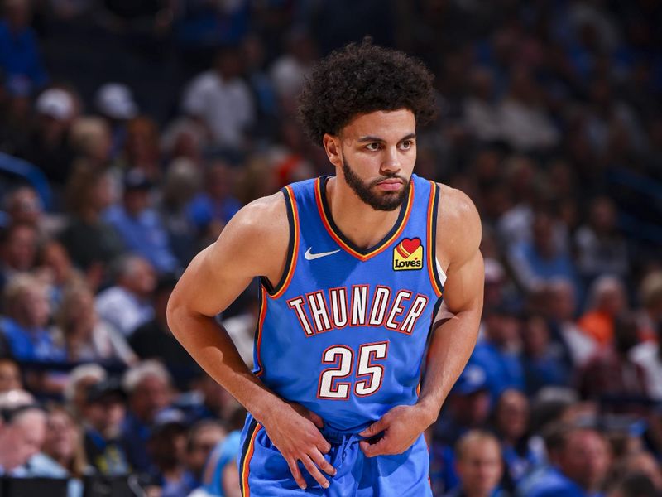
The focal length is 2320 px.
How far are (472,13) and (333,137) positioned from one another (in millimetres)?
21106

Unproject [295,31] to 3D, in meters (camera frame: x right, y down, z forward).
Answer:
(-0.39, -2.40, 25.64)

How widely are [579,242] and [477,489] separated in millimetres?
10743

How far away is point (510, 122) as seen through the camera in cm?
2622

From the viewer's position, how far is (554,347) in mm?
19359

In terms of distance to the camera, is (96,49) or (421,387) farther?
(96,49)

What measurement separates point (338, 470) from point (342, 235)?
0.75 meters

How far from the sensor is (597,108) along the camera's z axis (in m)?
27.3

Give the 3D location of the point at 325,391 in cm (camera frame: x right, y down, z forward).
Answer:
(-2, 45, 736)

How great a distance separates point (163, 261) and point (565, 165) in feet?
23.8

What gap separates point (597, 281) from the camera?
23.1 metres

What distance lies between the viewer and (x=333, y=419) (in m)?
7.46

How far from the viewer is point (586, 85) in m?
28.3

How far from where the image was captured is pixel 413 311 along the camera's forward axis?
741 centimetres

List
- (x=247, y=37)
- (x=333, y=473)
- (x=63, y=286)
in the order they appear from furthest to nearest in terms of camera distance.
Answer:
(x=247, y=37) > (x=63, y=286) > (x=333, y=473)

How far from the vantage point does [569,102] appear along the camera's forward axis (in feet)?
90.5

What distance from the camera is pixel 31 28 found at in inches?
899

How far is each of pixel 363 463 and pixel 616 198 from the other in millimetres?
19190

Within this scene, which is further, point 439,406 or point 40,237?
point 40,237

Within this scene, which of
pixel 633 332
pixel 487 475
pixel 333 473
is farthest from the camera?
pixel 633 332

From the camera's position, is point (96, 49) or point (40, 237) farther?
point (96, 49)

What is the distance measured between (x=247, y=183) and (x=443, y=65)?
7390 millimetres

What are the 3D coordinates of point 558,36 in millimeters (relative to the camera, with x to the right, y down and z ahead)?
(2835, -2638, 28891)
